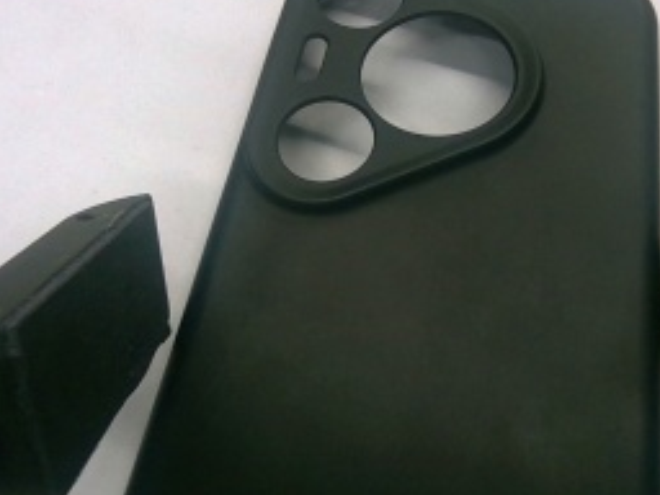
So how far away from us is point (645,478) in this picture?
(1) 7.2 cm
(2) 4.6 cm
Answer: 1
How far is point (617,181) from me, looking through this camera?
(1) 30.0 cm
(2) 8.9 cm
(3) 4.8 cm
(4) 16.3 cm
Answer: 2
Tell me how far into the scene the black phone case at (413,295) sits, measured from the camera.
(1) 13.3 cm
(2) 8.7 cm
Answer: 2
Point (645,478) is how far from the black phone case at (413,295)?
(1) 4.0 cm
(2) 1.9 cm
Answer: 1
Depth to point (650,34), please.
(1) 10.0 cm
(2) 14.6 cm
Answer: 1
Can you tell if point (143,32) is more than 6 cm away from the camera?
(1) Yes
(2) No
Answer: 1
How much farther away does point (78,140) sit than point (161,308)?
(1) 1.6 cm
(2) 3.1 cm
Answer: 2
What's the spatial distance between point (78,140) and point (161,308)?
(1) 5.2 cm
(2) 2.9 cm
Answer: 1
